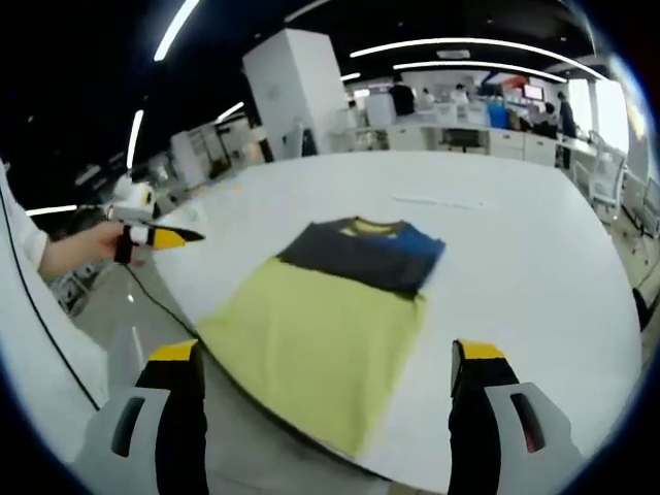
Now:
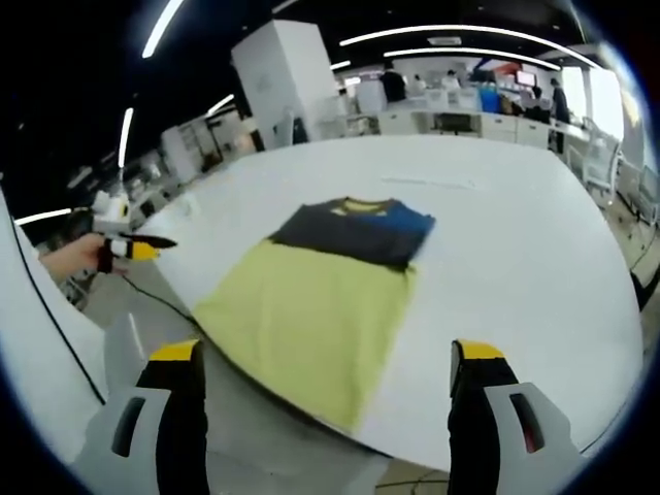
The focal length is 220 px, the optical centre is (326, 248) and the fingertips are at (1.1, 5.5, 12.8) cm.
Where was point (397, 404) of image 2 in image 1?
[402, 430]
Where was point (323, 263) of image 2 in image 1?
[331, 286]
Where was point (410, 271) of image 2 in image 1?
[420, 299]
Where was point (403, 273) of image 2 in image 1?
[412, 301]
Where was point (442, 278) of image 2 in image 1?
[451, 306]
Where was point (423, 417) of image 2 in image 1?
[427, 442]
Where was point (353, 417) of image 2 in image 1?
[358, 443]
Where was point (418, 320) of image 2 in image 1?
[426, 348]
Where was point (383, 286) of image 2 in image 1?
[391, 312]
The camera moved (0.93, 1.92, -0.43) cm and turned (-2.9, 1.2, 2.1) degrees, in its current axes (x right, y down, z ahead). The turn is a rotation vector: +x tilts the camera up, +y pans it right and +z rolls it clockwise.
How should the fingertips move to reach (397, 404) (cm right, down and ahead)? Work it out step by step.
Match in image 1: (402, 430)
Lens distortion: too large to triangulate
Estimated depth: about 17.8 cm
Right of the camera: about 7.5 cm
Down from the camera: about 16.4 cm
Offset = (right, down, depth) - fingertips = (7.5, 16.4, 17.8) - (1.1, 5.5, 12.8) = (6.4, 10.9, 5.0) cm
If I closed now, would that point be between the fingertips? no
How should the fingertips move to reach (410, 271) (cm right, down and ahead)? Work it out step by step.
Match in image 1: (420, 299)
Lens distortion: too large to triangulate
Estimated depth: about 30.7 cm
Right of the camera: about 12.5 cm
Down from the camera: about 3.5 cm
Offset = (right, down, depth) - fingertips = (12.5, 3.5, 30.7) - (1.1, 5.5, 12.8) = (11.4, -2.0, 17.9) cm
If I closed now, would that point be between the fingertips? no
